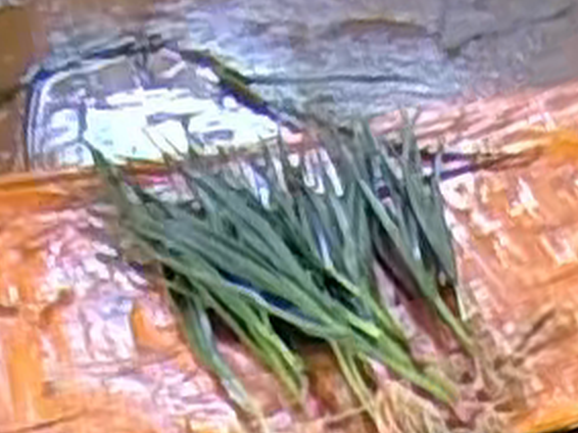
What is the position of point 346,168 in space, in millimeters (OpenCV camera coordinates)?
(56, -47, 1288)

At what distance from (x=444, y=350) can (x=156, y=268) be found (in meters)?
0.280

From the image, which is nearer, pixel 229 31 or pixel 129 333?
pixel 129 333

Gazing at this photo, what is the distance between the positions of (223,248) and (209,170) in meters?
0.190

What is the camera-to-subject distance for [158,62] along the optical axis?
4.970ft

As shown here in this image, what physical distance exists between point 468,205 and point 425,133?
0.435 feet

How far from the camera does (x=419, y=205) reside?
1.238 meters

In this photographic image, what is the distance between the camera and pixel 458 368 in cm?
98.7

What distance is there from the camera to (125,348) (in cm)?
106.8

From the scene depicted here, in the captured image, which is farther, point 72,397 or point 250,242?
point 250,242

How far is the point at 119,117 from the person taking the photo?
4.417 feet

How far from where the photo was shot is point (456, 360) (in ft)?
3.277

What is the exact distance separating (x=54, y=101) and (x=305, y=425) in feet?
1.726

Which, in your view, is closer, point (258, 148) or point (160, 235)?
point (160, 235)

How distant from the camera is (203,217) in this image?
1193mm

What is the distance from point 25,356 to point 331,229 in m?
0.284

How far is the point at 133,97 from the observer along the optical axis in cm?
141.3

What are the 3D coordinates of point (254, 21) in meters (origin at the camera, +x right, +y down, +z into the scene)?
(-0.040, -0.228, 1.545)

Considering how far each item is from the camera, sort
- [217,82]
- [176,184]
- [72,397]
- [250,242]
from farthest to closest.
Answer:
[217,82] → [176,184] → [250,242] → [72,397]

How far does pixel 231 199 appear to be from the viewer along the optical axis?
122.3 centimetres

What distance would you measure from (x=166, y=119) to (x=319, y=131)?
156 mm

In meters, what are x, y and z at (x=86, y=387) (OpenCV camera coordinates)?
(-0.155, 0.132, 1.026)

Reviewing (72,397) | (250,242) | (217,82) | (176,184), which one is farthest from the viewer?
(217,82)
